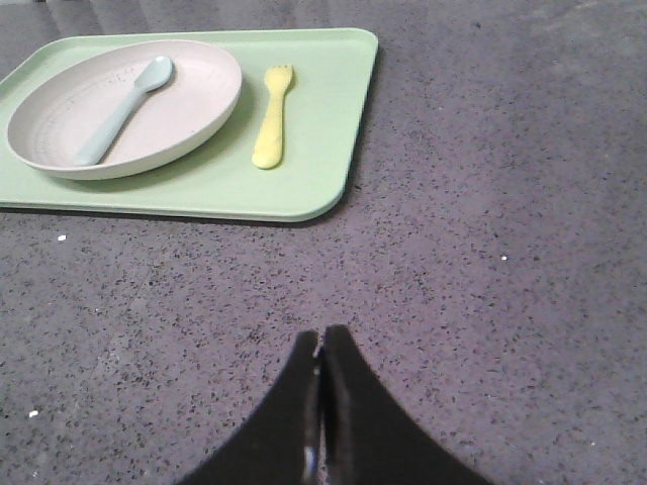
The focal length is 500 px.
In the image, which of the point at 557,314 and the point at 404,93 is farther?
the point at 404,93

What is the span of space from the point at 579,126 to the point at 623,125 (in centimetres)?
2.9

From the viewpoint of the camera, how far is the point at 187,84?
0.474 m

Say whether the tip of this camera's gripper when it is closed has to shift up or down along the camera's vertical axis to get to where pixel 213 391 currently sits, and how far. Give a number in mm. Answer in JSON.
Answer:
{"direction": "down", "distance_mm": 51}

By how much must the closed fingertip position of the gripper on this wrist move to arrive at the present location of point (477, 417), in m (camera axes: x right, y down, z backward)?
(0.070, 0.055, -0.117)

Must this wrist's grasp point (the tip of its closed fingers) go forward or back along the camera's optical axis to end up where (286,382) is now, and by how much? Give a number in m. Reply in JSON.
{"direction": "back", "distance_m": 0.028}

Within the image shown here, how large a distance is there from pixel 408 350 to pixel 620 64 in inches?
12.99

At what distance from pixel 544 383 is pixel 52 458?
0.788 feet

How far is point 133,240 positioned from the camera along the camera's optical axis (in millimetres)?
342

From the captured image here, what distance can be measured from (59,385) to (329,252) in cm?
16.8

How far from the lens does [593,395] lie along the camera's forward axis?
23.4 centimetres

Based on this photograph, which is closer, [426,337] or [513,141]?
[426,337]

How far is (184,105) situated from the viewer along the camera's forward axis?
0.449m

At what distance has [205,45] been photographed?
472mm

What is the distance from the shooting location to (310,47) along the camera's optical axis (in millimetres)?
502

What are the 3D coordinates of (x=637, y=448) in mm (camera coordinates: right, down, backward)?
(137, 94, -216)

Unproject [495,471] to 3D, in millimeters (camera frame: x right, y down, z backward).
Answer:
(76, 104, -217)

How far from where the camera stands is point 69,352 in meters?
0.285

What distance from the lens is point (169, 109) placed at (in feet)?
1.462

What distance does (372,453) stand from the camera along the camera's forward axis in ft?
0.219

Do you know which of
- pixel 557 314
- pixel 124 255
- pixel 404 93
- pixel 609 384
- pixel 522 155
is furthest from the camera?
pixel 404 93

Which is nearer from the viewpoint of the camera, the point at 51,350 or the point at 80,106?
the point at 51,350

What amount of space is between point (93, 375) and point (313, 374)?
0.225 metres

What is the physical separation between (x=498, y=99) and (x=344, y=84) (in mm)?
132

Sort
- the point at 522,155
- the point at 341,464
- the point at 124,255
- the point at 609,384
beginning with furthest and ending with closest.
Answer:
the point at 522,155, the point at 124,255, the point at 609,384, the point at 341,464

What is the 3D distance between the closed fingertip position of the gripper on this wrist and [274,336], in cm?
16.5

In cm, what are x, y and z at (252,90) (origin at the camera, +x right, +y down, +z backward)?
(-6.3, -12.9, -46.0)
